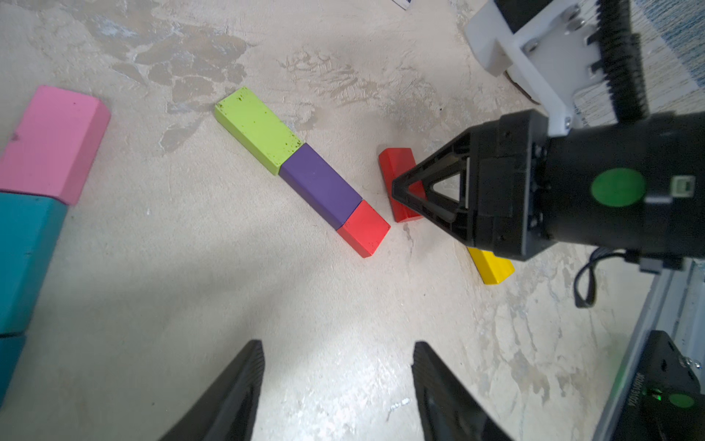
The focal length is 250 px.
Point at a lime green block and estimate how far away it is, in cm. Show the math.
Pixel: (243, 114)
Opposite edges: (225, 97), (288, 158)
Size in the image = sqrt((288 - 225)**2 + (158 - 97)**2) = 88 px
True size ~ 6.2 cm
Distance = focal length * true size / size in the image = 250 * 6.2 / 88 = 17.6 cm
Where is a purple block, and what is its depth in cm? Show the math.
Pixel: (307, 172)
Opposite edges: (290, 156), (350, 215)
Size in the image = sqrt((350 - 290)**2 + (215 - 156)**2) = 84 px
True size ~ 6.0 cm
Distance = focal length * true size / size in the image = 250 * 6.0 / 84 = 17.9 cm
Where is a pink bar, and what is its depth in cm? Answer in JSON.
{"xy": [60, 138], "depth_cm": 13.9}
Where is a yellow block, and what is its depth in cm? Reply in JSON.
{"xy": [495, 268], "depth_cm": 22.7}
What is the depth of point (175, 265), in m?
0.148
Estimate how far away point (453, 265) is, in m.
0.227
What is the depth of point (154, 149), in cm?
16.6
